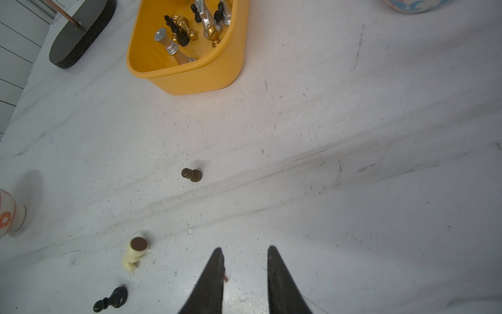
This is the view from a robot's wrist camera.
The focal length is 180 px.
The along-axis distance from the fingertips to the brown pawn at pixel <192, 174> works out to 12 cm.
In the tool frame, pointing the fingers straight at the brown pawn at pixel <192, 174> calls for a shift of 7 cm to the left and 3 cm down.
